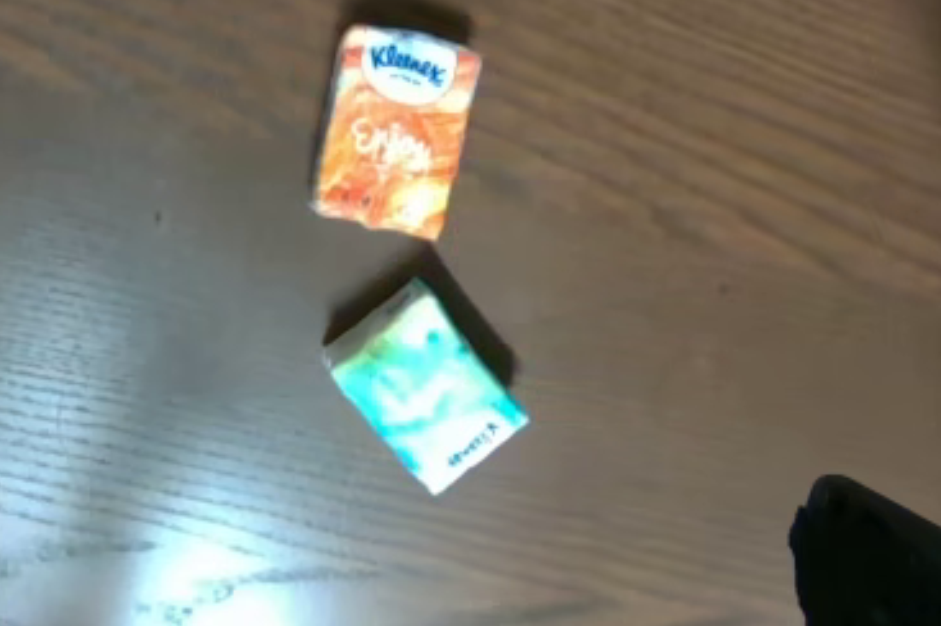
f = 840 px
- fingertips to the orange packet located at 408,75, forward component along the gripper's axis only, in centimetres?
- About 23.4 centimetres
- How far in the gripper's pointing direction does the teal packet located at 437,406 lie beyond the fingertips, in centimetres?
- About 20.0 centimetres
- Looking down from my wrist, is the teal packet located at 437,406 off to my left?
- No
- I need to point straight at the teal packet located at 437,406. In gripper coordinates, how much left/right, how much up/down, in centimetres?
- 2.1 centimetres right, 13.8 centimetres down
